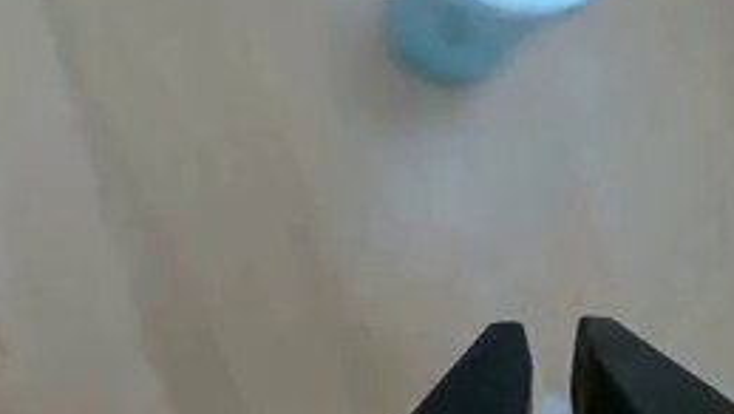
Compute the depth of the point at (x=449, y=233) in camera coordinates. about 6.5 inches
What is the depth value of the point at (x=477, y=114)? about 6.6 inches
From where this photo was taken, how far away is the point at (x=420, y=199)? about 6.5 inches
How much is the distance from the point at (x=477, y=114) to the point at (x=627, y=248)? about 1.5 inches
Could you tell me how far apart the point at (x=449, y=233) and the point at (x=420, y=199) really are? about 0.3 inches
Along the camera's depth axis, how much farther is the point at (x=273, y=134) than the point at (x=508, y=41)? about 1.4 inches
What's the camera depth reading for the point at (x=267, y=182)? about 6.5 inches
